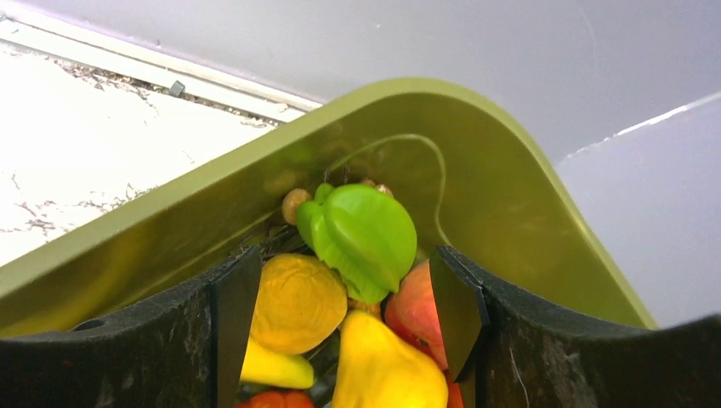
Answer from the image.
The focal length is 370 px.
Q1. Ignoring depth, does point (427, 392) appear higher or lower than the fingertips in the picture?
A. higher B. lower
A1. B. lower

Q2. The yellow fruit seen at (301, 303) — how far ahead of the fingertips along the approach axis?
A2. 0.007 meters

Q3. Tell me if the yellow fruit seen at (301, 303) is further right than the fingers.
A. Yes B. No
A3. B. No

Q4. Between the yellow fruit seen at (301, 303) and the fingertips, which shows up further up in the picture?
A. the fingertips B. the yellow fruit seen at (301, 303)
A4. A. the fingertips

